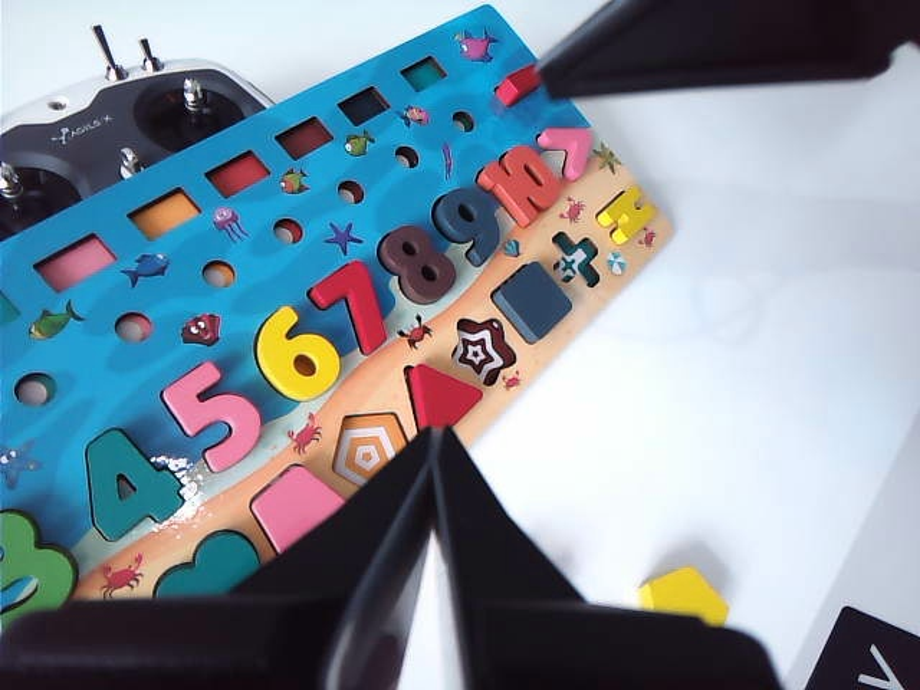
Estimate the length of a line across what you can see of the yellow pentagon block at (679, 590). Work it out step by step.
True size ≈ 3.8 cm
Edge pixels: (646, 583), (723, 601)
Size in pixels = √((723 - 646)² + (601 - 583)²) = 79 px
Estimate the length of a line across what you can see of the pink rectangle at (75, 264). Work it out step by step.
True size ≈ 1.5 cm
Edge pixels: (67, 248), (84, 279)
Size in pixels = √((84 - 67)² + (279 - 248)²) = 35 px
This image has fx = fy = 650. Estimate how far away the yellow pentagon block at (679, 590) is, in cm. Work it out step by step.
Distance from the camera = focal length × true size / size in pixels = 650 × 3.8 / 79 = 31.3 cm
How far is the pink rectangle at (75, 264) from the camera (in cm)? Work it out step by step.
Distance from the camera = focal length × true size / size in pixels = 650 × 1.5 / 35 = 27.9 cm
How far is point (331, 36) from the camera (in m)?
0.476
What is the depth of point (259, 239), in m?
0.303
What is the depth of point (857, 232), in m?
0.461
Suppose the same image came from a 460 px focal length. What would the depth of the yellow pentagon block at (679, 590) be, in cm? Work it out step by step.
Distance from the camera = focal length × true size / size in pixels = 460 × 3.8 / 79 = 22.1 cm
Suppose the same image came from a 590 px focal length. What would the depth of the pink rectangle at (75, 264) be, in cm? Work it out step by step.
Distance from the camera = focal length × true size / size in pixels = 590 × 1.5 / 35 = 25.3 cm
